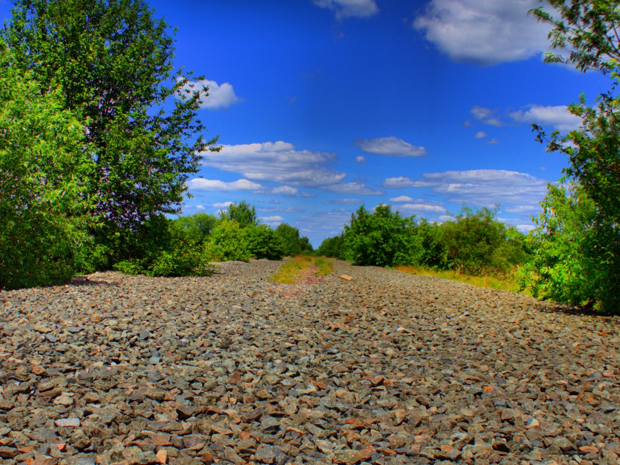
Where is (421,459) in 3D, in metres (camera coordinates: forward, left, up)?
(3.70, -0.84, -1.74)

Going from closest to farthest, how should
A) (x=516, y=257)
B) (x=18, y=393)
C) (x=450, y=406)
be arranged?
(x=18, y=393), (x=450, y=406), (x=516, y=257)

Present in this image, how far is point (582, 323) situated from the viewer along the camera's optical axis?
991 cm

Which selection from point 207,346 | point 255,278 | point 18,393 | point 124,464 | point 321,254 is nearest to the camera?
point 124,464

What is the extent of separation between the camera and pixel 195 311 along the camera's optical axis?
8009mm

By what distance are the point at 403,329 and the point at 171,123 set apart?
13661 millimetres

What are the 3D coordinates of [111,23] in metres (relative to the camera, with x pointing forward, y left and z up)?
(17.46, 7.66, 8.06)

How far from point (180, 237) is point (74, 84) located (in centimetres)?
683

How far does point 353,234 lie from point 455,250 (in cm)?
882

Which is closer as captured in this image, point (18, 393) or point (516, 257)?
point (18, 393)

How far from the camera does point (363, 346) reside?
684cm

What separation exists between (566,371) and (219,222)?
40316 millimetres

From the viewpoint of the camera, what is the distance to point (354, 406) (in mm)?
4637

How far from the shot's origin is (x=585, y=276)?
11.2 m

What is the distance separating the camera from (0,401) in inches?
147

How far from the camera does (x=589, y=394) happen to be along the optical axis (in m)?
5.42

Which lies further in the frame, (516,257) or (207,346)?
(516,257)

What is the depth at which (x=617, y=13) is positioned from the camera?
1327cm

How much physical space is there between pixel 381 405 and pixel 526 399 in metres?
1.60

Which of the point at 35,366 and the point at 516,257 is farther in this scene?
the point at 516,257

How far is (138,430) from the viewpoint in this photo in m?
3.50

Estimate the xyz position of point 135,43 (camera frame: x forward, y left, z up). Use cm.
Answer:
(1742, 669, 722)

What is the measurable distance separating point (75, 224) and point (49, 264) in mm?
1255
